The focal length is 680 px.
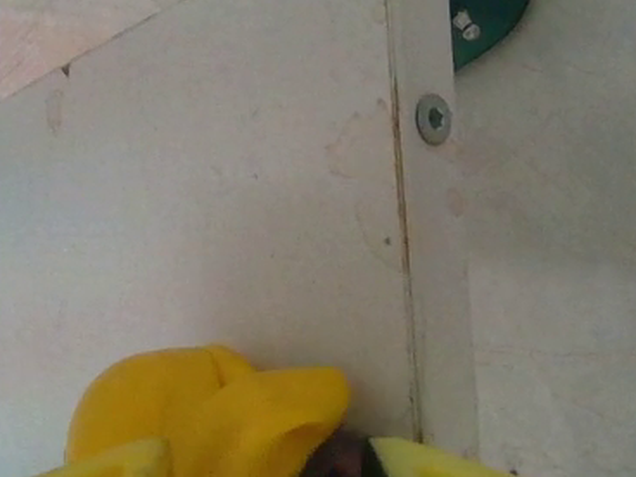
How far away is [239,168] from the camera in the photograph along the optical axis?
0.419 feet

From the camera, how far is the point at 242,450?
3.69 inches

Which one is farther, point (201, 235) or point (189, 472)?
point (201, 235)

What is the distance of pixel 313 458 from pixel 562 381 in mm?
189

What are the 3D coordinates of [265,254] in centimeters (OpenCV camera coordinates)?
(-1.0, 0.3, 12.4)

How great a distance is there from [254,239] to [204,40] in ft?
0.137

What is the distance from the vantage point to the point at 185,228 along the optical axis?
143mm

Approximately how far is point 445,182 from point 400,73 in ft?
0.057

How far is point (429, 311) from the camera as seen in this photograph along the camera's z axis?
0.101 metres

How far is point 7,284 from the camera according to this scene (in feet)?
0.753

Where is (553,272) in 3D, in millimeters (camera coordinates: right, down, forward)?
(87, 12, 261)

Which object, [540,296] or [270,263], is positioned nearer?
[270,263]

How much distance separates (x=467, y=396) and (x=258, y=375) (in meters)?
0.032

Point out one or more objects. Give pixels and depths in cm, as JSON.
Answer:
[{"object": "yellow duck", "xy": [204, 396], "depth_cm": 10.7}]

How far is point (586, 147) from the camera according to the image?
9.75 inches

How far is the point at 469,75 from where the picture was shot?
279 millimetres

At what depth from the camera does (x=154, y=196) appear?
0.152 meters

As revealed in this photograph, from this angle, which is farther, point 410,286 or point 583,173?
point 583,173
